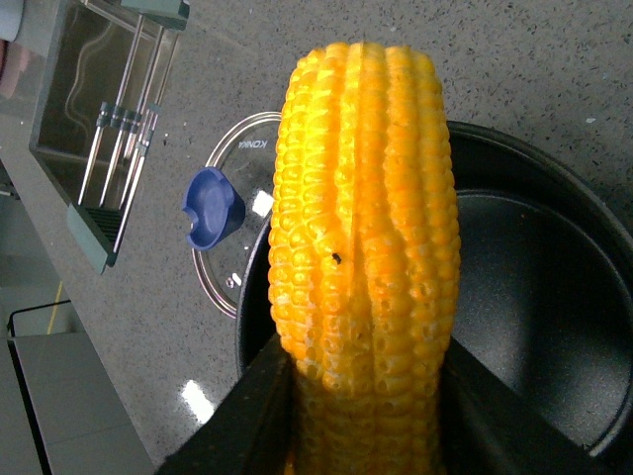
What's the as-the-crow-flies distance from pixel x=299, y=238 to pixel x=283, y=295 in millimeters? Leave out the unit.
12
Between pixel x=608, y=31 and pixel x=146, y=167, what's the distance in millimeters? Leave out the unit.
447
Work out how much farther pixel x=608, y=31 lies from the camera than pixel x=323, y=230 does. I need it in millimeters. Leave out the unit.
92
Could you figure out which of pixel x=283, y=295 and pixel x=278, y=33 is farther away?
pixel x=278, y=33
Looking at this photo, what's the depth of pixel x=299, y=238 in millimeters? Leave out the unit.
82
Report the depth value at pixel x=405, y=420. I need it in millimeters. Leave out the unit.
76
What's the camera's distance to pixel x=146, y=167 in millimeters? Leave out the unit.
471
